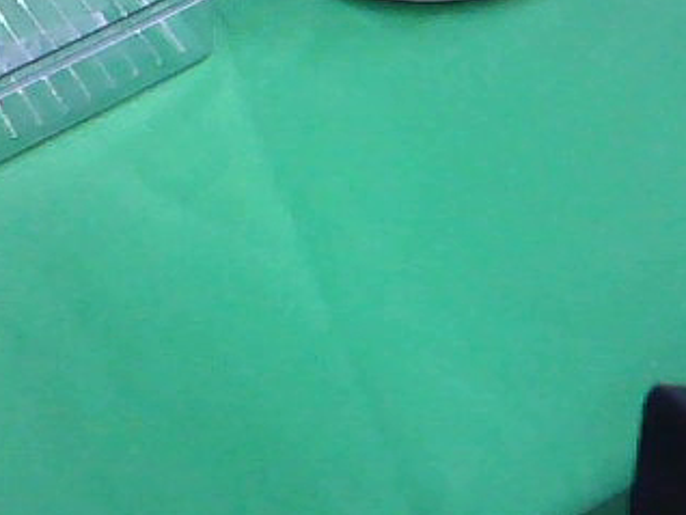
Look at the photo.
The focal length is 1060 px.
From where this photo was taken, how far away is the surface at (x=652, y=352)?
A: 67.1 cm
B: 38.5 cm
B
the depth at the surface at (x=661, y=427)?
A: 19.6 cm
B: 6.9 cm
C: 11.7 cm
D: 4.1 cm
C
From where this photo was taken, how far away is the surface at (x=57, y=468)?
A: 35.2 cm
B: 59.5 cm
A
